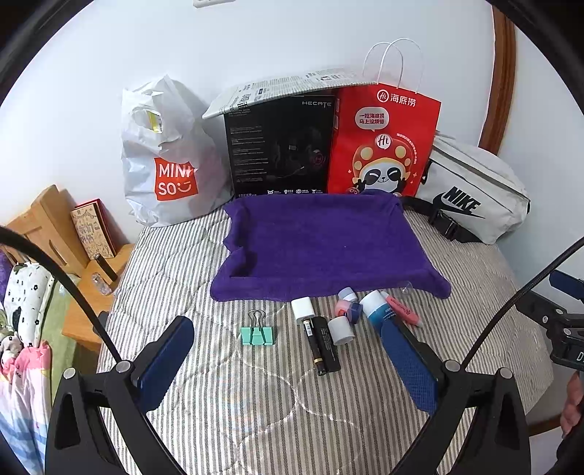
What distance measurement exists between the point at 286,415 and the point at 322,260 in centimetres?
24.7

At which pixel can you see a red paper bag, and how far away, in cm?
(383, 146), 39.2 cm

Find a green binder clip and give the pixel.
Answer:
(256,334)

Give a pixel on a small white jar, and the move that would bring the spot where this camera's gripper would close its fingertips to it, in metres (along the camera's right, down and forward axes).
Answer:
(340, 330), offset (0.068, 0.063, 0.141)

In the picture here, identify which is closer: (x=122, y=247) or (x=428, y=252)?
(x=428, y=252)

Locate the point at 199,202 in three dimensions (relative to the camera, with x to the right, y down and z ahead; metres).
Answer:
(-0.179, -0.102, 0.421)

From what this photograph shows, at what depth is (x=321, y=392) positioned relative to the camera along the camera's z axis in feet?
0.782

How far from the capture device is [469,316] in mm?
289

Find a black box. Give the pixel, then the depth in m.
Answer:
[281, 146], 0.405 m

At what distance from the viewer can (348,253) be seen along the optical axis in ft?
1.258

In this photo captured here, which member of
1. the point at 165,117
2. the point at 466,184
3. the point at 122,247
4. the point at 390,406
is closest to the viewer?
the point at 390,406

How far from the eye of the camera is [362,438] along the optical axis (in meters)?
0.191

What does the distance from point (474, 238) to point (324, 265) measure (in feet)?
1.315

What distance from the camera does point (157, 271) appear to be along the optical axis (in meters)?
0.365

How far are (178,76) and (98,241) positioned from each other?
0.590 meters

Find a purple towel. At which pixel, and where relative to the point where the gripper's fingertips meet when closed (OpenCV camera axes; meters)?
[321,249], offset (0.059, -0.043, 0.261)

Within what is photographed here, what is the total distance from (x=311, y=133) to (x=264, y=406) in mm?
455

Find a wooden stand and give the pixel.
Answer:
(47, 234)

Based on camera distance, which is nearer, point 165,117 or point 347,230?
point 165,117

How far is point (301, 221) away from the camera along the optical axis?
441 mm

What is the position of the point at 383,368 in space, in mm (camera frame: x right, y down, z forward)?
(128, 154, 254)

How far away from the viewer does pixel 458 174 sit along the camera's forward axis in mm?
378

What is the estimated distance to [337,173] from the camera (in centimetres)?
44.2
